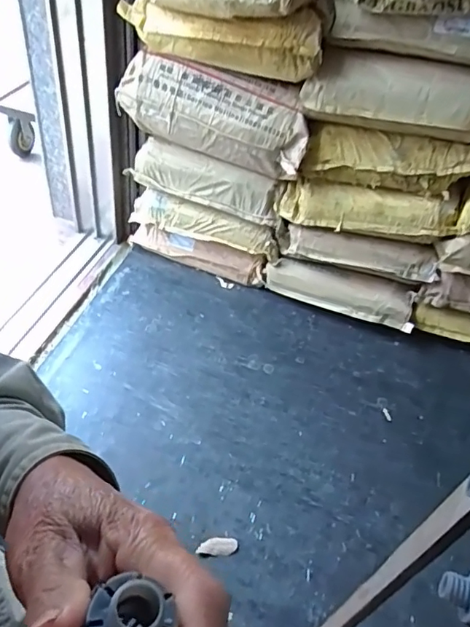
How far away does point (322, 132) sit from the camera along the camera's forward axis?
1236 mm

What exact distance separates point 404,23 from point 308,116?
0.246m

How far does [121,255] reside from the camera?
151.2cm

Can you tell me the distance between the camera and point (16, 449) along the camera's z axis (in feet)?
0.740

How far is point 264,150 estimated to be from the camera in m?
1.237

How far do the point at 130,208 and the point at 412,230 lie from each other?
74.5 centimetres

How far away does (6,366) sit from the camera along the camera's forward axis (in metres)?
0.291

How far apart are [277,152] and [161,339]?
54.2 cm

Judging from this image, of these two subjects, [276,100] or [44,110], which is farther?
[44,110]

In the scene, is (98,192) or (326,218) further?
(98,192)

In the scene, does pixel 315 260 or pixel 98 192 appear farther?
pixel 98 192

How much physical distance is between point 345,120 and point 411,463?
30.73 inches

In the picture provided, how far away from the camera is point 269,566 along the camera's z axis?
978 mm

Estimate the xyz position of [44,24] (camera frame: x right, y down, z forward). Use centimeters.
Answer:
(-45.4, -66.8, 124.2)

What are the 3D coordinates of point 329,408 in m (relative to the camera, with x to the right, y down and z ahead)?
(0.225, 0.242, 1.258)

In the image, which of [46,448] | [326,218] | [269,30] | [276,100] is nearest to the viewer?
[46,448]

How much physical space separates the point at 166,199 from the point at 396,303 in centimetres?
66.9

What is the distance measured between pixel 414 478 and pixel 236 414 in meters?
0.423

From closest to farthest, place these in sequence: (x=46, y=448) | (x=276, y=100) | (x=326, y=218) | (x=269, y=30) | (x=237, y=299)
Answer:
(x=46, y=448) → (x=269, y=30) → (x=276, y=100) → (x=326, y=218) → (x=237, y=299)

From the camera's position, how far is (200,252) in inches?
58.81

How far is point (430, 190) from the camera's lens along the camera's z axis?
1243mm

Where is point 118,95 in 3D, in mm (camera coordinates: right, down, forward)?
(-288, -515, 1274)

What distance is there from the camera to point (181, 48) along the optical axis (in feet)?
3.856
